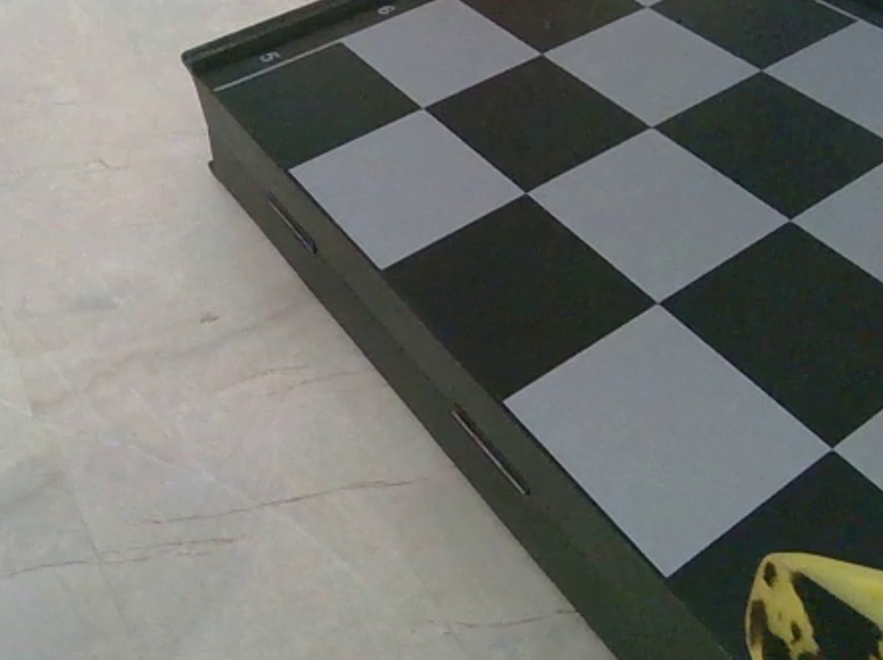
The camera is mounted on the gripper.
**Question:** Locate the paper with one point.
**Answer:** I'd need a view that shows the paper, and this one doesn't.

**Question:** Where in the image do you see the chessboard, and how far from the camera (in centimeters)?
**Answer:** (618, 224), 17.1 centimetres

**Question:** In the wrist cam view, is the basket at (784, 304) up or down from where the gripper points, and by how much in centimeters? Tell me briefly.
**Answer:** The camera can't see the basket from here.

